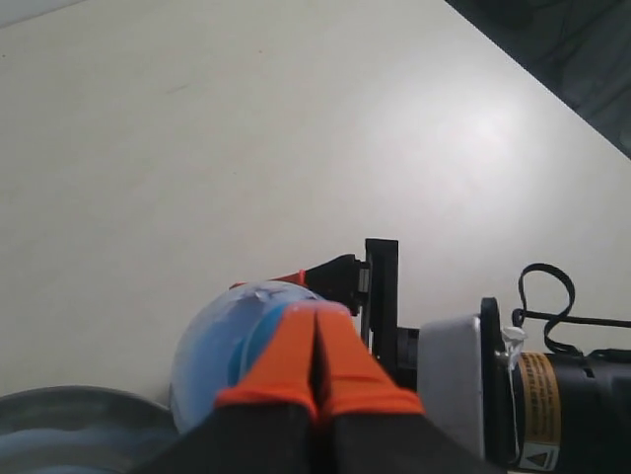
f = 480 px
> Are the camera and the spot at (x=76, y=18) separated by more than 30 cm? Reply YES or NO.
YES
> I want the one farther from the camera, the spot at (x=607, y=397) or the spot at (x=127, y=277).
the spot at (x=127, y=277)
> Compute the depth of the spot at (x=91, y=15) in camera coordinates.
about 48.5 cm
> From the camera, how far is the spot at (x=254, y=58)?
about 53.1 cm
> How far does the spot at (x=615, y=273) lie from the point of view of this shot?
about 56.4 cm
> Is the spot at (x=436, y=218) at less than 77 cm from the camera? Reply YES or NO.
YES
